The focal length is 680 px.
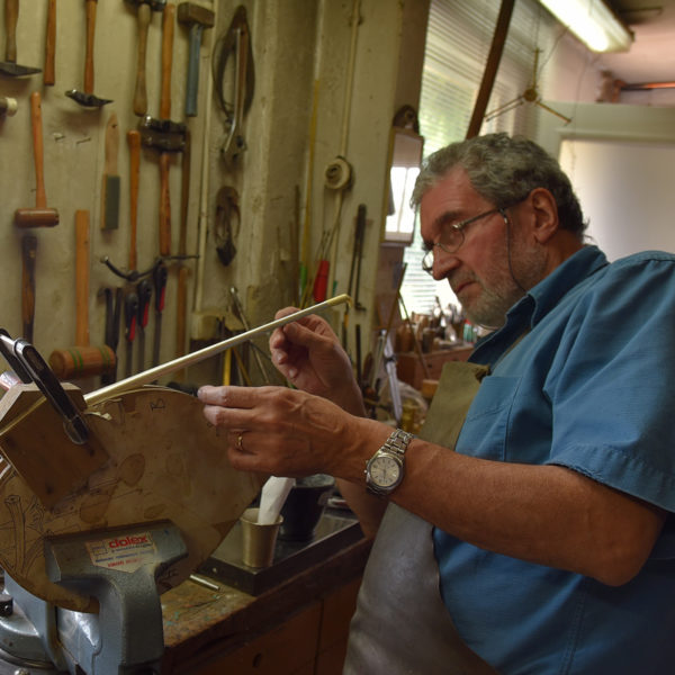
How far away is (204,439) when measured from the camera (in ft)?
3.75

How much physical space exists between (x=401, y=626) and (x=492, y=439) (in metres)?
0.46

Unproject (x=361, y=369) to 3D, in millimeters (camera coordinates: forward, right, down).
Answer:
(2941, 104, 138)

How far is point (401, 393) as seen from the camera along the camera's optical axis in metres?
3.35

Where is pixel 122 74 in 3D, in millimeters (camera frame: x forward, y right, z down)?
(2072, -652, -795)

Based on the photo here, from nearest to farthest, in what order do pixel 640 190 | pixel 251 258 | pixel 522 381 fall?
pixel 522 381, pixel 251 258, pixel 640 190

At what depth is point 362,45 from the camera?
2.79 metres

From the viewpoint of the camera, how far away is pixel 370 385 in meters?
2.93

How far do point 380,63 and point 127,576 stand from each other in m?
2.32

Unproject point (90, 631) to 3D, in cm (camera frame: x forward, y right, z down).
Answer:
(112, -40, 48)

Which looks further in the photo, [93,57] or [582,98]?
[582,98]

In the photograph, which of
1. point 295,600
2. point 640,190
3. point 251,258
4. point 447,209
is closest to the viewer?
point 447,209

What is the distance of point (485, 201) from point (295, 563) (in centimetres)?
101

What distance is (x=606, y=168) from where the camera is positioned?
5.73 m

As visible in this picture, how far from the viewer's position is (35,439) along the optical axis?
37.1 inches

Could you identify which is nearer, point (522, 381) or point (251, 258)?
point (522, 381)

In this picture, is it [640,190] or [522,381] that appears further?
[640,190]

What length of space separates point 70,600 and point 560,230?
1.13 m

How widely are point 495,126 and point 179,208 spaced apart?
9.60 ft

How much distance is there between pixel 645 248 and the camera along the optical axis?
5734mm

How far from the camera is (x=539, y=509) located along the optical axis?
906 millimetres

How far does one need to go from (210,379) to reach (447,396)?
1.39 meters

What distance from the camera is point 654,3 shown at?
181 inches
